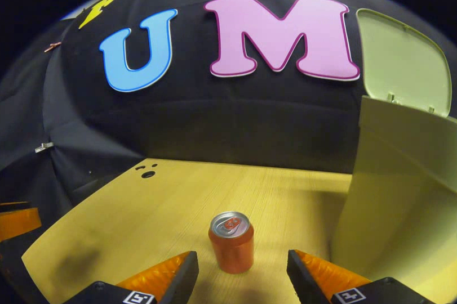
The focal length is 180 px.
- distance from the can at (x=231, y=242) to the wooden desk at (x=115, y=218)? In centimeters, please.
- Somewhere around 38.4 centimeters.
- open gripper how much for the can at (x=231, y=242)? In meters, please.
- Close to 0.057 meters.
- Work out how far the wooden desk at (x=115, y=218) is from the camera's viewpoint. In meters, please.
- The camera is 0.406 meters from the wooden desk at (x=115, y=218).
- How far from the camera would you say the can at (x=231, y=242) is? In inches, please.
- Roughly 8.8 inches from the viewpoint.
